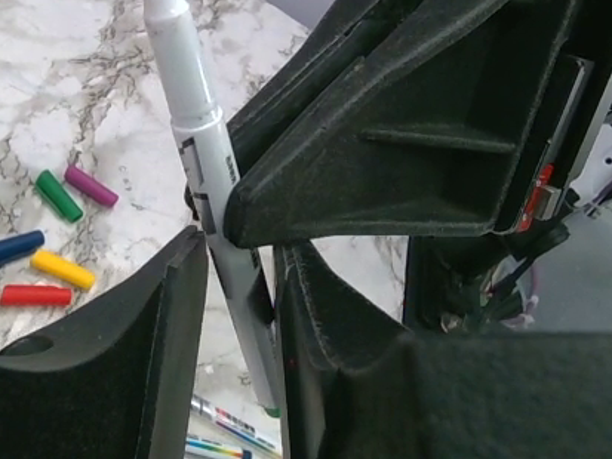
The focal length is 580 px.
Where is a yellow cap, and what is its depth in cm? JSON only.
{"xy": [45, 261], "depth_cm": 36.8}
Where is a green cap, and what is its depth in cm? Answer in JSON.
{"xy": [51, 190], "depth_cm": 40.2}
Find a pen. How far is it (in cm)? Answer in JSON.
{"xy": [199, 128], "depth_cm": 10.3}
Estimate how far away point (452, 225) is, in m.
0.15
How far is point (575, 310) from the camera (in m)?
0.66
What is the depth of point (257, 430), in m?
0.38
